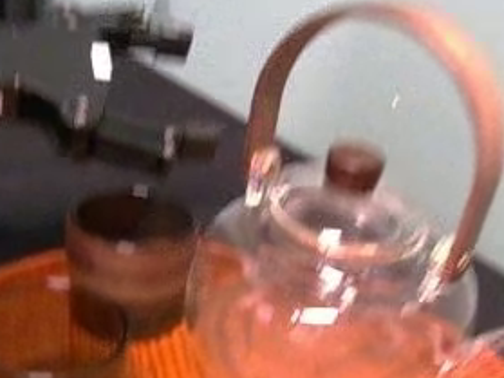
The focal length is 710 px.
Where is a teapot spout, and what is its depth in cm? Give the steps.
Location: (497, 353)
Edges: (480, 338), (500, 376)
Apparent span = sqrt((500 - 480)^2 + (376 - 338)^2) = 43 px
Physical span: about 1.9 cm
Distance = focal length * physical span / apparent span = 710 * 1.9 / 43 = 31.4 cm
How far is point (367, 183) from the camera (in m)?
0.323
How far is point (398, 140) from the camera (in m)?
0.576
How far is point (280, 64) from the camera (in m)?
0.338
